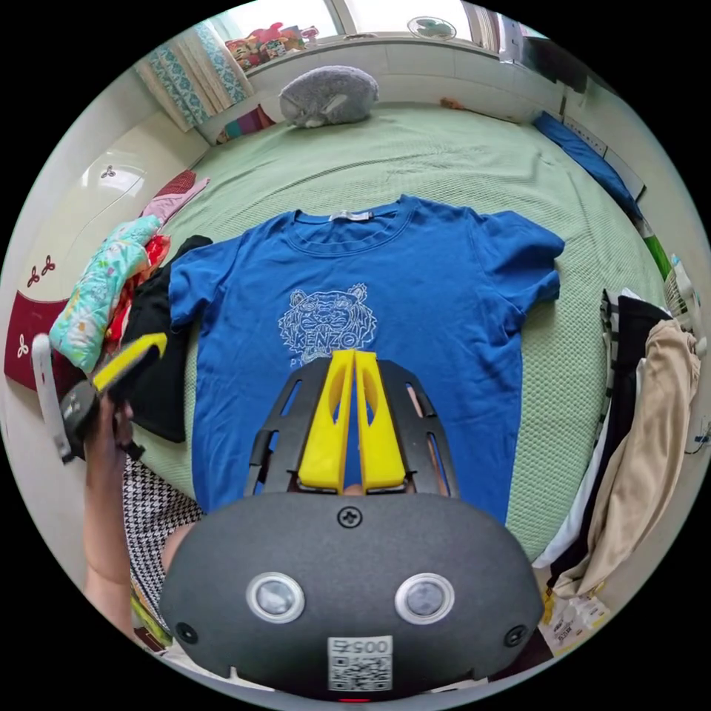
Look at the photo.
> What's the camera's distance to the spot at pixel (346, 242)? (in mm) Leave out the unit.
244
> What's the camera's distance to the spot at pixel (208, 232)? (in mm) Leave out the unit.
336
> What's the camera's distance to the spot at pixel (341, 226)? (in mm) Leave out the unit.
247
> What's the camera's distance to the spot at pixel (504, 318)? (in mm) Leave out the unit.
170
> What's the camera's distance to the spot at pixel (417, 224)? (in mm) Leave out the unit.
235
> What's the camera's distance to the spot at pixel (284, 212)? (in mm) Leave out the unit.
274
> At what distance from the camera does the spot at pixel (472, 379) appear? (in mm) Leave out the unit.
178
